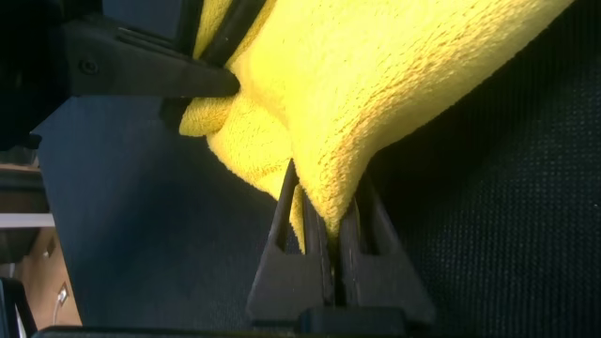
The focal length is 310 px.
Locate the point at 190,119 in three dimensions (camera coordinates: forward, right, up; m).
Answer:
(0.158, -0.056, 0.027)

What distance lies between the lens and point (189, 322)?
0.608 feet

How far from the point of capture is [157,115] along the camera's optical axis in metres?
0.232

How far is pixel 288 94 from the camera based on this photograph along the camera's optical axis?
104 millimetres

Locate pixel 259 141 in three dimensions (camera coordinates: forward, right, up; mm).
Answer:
(130, -17, 13)

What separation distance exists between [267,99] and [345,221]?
0.212 feet

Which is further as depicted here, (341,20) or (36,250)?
(36,250)

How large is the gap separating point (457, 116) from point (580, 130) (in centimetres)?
3.6

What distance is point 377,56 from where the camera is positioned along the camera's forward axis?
0.076 metres

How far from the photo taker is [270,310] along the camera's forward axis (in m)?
0.067

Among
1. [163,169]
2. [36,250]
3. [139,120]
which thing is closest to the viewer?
[163,169]

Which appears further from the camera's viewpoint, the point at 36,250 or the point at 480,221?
the point at 36,250

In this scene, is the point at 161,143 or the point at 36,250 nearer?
the point at 161,143

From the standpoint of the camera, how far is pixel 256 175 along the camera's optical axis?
0.134 m

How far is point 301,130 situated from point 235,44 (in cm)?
7.2

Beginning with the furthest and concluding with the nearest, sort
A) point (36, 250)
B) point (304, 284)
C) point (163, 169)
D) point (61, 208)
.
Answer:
1. point (36, 250)
2. point (61, 208)
3. point (163, 169)
4. point (304, 284)

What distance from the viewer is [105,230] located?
0.259 metres

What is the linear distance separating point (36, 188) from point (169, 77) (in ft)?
7.974

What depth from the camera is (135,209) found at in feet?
0.773

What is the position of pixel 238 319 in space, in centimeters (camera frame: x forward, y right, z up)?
(16.4, -3.2, -7.9)

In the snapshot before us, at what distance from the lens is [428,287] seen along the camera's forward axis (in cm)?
11.4

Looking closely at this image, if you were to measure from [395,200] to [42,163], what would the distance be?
1.389 feet
